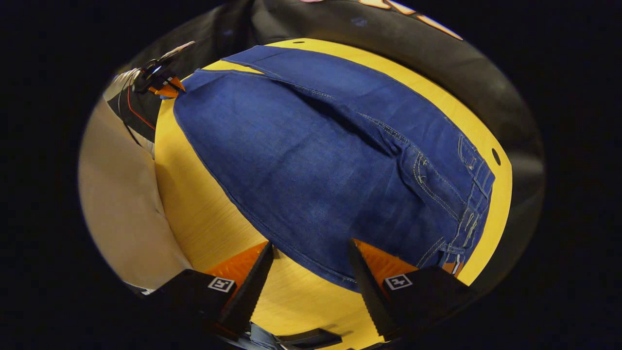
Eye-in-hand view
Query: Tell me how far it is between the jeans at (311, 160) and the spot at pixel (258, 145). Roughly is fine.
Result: 69 millimetres
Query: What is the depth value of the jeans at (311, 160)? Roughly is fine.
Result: 171 millimetres
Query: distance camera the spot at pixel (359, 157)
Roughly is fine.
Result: 170 millimetres
